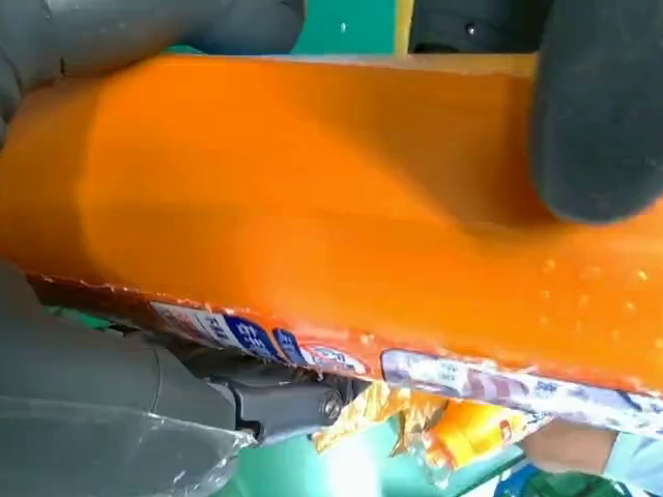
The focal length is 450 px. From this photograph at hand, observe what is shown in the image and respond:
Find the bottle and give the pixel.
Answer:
(358,207)

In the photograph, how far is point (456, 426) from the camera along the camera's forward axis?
50.1cm

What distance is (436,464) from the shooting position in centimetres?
50.3

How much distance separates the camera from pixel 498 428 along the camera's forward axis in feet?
1.62

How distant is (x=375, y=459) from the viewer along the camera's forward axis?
52.9 centimetres

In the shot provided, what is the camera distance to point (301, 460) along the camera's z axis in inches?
18.07

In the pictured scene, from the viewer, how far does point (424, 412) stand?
1.678 feet
